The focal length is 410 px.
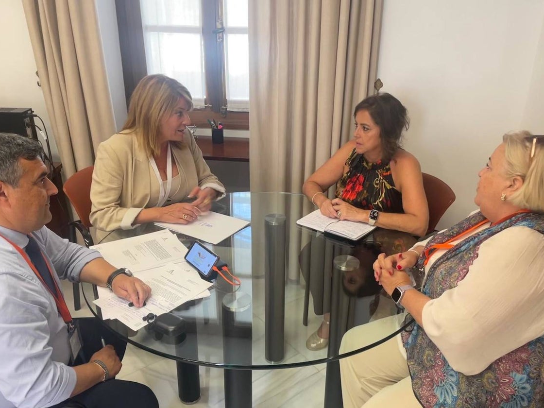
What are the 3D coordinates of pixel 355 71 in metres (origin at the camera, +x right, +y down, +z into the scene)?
(0.45, -0.71, 2.21)

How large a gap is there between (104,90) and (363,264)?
1828 millimetres

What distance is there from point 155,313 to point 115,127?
1663mm

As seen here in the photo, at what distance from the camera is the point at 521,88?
207 cm

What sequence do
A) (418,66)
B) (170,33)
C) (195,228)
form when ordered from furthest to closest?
(170,33) > (418,66) > (195,228)

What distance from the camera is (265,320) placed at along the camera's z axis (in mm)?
1356

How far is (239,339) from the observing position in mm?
1243

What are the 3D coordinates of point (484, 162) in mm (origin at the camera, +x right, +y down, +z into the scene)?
(1136, -222, 2215)

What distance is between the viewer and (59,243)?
145 cm

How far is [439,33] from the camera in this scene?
2055mm

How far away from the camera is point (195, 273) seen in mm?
1405

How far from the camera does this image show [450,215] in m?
2.36

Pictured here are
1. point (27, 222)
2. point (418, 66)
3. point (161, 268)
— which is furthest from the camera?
point (418, 66)

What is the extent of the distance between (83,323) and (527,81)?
229 cm

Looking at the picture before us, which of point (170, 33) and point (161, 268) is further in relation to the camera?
point (170, 33)

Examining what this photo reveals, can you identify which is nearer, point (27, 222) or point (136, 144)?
point (27, 222)

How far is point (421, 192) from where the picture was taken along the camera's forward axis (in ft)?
5.91

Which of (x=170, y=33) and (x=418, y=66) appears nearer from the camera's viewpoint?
(x=418, y=66)

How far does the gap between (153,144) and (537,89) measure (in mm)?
1830

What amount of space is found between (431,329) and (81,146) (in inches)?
88.0

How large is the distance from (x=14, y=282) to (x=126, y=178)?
94 centimetres

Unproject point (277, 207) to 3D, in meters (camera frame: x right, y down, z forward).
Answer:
(0.03, 0.02, 2.08)

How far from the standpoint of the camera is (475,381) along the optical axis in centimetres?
109
